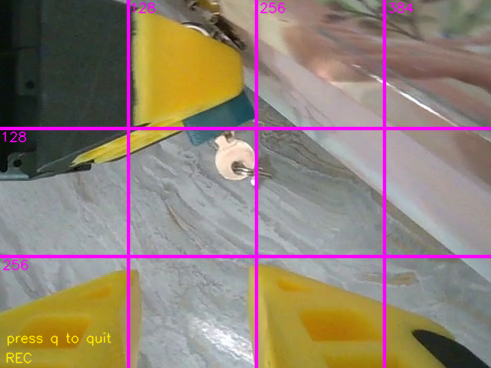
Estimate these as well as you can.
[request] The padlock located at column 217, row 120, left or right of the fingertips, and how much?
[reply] Right 0.9 cm
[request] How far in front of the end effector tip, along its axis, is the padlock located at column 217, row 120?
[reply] 6.0 cm
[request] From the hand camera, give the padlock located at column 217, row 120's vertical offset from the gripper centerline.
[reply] Up 1.5 cm
